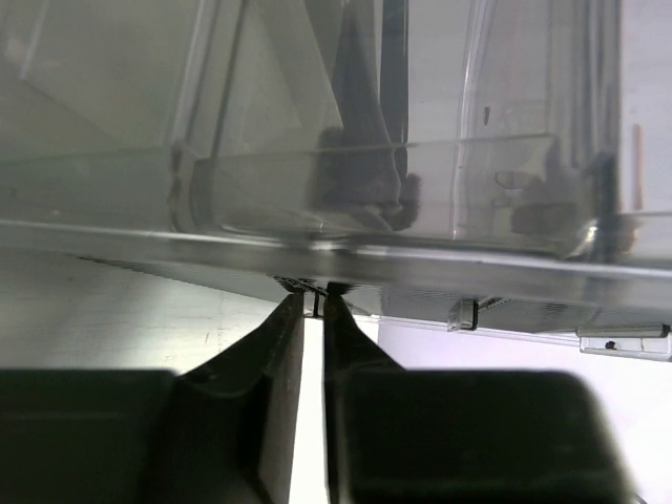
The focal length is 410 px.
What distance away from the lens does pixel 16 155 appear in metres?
0.10

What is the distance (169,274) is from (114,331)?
0.03 metres

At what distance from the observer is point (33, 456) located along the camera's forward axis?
0.03 meters

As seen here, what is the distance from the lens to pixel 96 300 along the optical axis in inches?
4.66

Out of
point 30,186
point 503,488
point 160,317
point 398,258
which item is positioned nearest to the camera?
point 503,488

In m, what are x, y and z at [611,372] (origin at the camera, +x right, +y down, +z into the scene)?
(0.587, 0.241, 0.843)

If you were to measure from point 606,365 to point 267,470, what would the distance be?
1.00 meters

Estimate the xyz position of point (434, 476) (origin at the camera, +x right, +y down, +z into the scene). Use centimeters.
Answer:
(0.7, 1.6, 2.9)

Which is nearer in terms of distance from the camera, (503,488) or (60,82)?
(503,488)

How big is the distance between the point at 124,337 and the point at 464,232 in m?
0.11

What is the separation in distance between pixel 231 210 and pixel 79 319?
2.43 inches

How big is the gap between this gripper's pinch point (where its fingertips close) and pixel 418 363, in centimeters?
84.7

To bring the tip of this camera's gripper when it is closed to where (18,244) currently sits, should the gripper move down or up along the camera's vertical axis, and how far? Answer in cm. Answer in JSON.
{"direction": "up", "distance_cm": 1.9}

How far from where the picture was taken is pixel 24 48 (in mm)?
95

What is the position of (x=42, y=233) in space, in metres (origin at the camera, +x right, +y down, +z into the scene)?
(-0.064, -0.005, 0.092)

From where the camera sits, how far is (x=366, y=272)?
2.97 inches

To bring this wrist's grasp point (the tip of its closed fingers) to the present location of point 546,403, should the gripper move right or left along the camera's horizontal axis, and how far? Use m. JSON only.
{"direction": "right", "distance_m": 0.023}

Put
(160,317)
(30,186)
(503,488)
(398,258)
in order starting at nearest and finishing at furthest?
(503,488)
(398,258)
(30,186)
(160,317)

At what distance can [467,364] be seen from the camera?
0.91m

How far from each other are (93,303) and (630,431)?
39.95 inches

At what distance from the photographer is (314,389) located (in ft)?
0.11

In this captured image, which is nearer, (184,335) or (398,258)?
(398,258)

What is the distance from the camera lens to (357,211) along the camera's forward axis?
3.19 inches

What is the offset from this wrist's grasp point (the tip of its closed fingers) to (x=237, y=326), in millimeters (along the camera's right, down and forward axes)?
(-40, 19, 60)

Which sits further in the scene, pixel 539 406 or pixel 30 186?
pixel 30 186

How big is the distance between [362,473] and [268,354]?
2.42 inches

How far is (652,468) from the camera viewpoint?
0.78 metres
